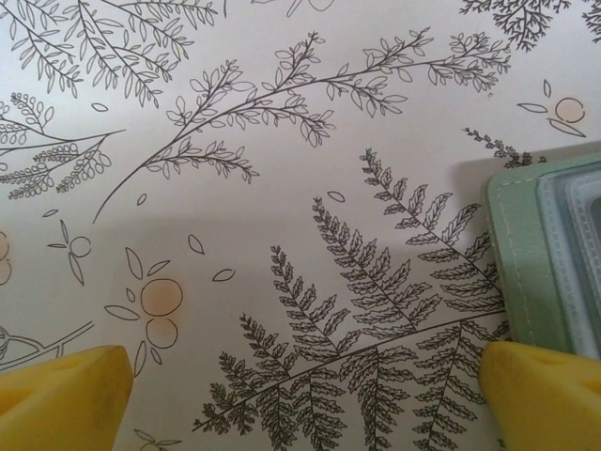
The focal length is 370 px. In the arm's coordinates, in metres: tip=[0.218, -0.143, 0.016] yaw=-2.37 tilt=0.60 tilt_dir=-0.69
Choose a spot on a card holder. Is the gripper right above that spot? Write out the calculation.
Card holder: pixel (545, 255)
Going straight down, the gripper lands at: (312, 355)
Error right in the picture ≈ 0.058 m
Error up in the picture ≈ 0.026 m
Picture right, in the arm's axes = (cos(yaw), sin(yaw)) = (cos(-2.37), sin(-2.37)) = (-0.717, -0.697)
Picture up, in the arm's axes = (-sin(yaw), cos(yaw)) = (0.697, -0.717)
Move = error right · picture right + error up · picture up = 0.058 · (-0.717, -0.697) + 0.026 · (0.697, -0.717) = (-0.023, -0.059) m
Target = tip + move = (0.218, -0.143) + (-0.023, -0.059) = (0.195, -0.202) m
Length of the move = √((-0.023)² + (-0.059)²) = 0.063 m
Lined up (within 0.02 m)? 0.063 ≥ 0.02, so no
